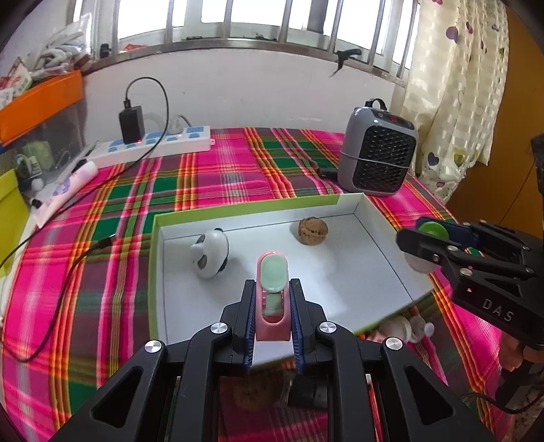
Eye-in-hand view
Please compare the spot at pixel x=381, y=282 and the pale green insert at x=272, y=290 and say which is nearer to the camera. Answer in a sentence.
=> Of the spot at pixel x=381, y=282 and the pale green insert at x=272, y=290, the lower depth value goes to the pale green insert at x=272, y=290.
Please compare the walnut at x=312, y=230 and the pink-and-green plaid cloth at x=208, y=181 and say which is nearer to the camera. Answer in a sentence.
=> Of the walnut at x=312, y=230 and the pink-and-green plaid cloth at x=208, y=181, the lower depth value goes to the walnut.
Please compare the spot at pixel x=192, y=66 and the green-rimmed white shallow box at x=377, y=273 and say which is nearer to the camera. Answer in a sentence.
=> Of the spot at pixel x=192, y=66 and the green-rimmed white shallow box at x=377, y=273, the lower depth value goes to the green-rimmed white shallow box at x=377, y=273.
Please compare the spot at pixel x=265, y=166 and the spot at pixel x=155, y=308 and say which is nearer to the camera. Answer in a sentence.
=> Of the spot at pixel x=265, y=166 and the spot at pixel x=155, y=308, the lower depth value goes to the spot at pixel x=155, y=308.
